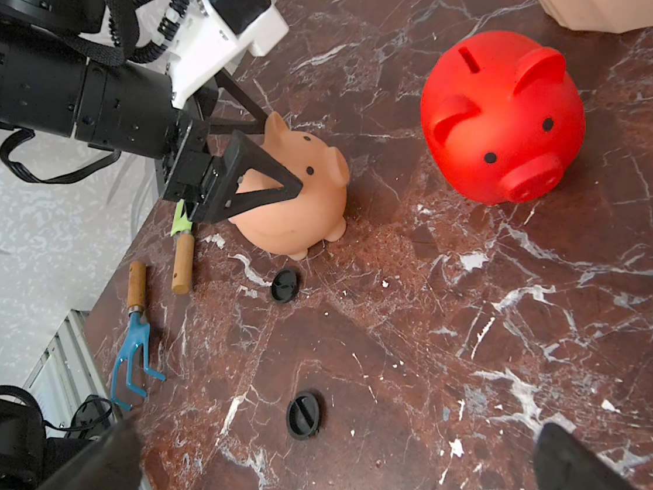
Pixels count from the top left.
Subtracting the camera distance of the red piggy bank located at (499, 101) from that of the peach piggy bank located at (289, 226), is the result negative or positive?
=> positive
Which direction, right or left, in the image should the peach piggy bank located at (289, 226) be carried to place it onto the red piggy bank located at (499, 101)?
=> right
If the camera image were mistakenly flipped horizontally, would the peach piggy bank located at (289, 226) appear to the right or left of the gripper?
=> right
